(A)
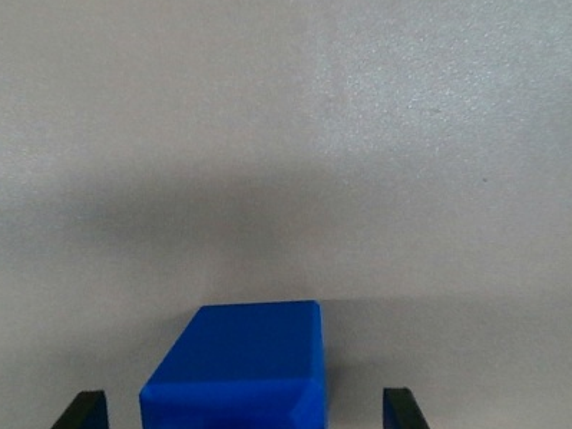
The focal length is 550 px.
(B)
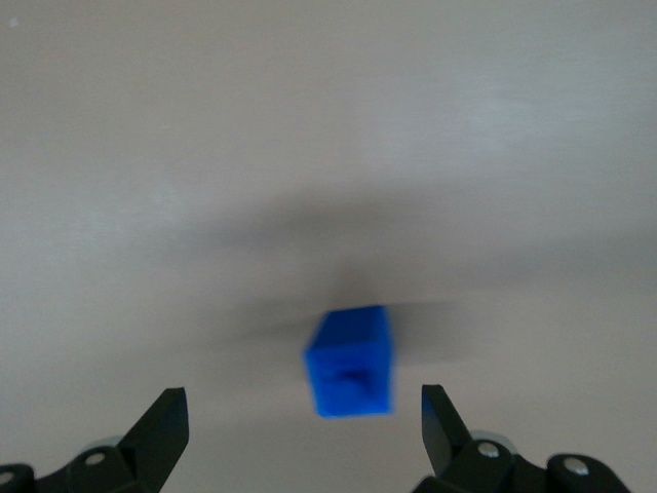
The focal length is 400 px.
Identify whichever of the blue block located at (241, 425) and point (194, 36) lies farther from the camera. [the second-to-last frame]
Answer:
point (194, 36)
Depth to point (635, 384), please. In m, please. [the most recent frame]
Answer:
0.276
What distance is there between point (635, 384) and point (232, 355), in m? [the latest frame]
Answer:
0.302
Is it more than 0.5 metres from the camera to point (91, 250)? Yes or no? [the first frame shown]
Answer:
no
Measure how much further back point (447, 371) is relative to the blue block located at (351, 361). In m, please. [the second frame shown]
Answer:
0.060
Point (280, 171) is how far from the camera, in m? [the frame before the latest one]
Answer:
0.196
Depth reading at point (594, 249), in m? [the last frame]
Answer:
0.265
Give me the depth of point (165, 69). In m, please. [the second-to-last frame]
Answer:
0.193
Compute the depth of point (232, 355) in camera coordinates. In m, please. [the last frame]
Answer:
0.329
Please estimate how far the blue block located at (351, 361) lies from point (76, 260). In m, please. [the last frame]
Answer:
0.260
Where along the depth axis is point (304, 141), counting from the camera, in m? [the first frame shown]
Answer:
0.194
